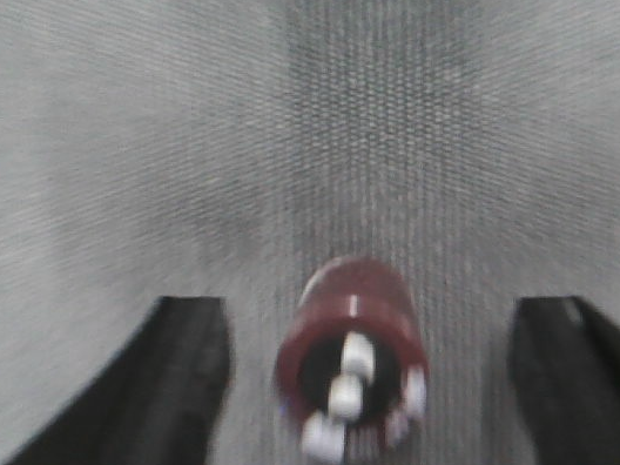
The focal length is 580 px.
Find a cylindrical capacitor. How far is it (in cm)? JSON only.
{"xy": [352, 370], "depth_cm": 10.6}
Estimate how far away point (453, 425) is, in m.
0.143
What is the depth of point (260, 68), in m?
0.142
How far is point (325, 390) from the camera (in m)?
0.107
